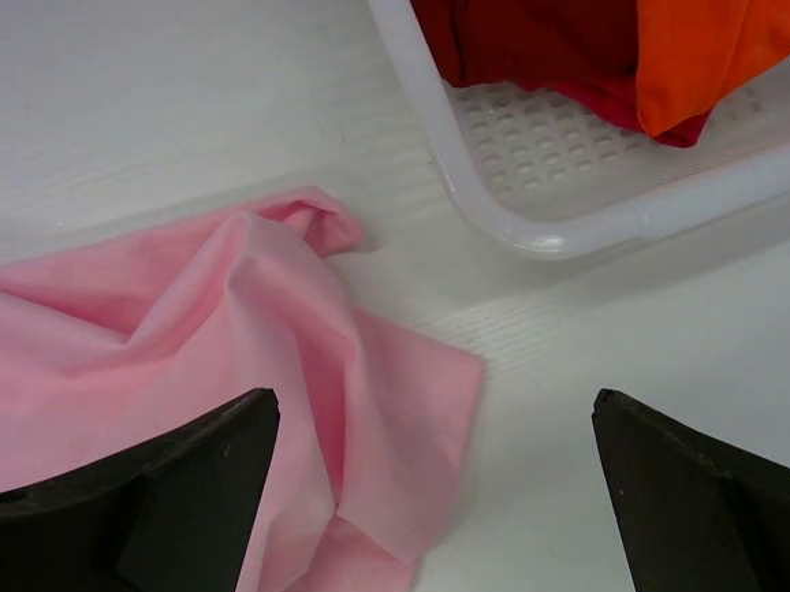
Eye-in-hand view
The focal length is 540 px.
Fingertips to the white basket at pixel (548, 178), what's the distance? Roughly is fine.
18 cm
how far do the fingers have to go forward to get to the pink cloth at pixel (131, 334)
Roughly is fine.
7 cm
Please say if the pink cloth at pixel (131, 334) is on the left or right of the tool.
left
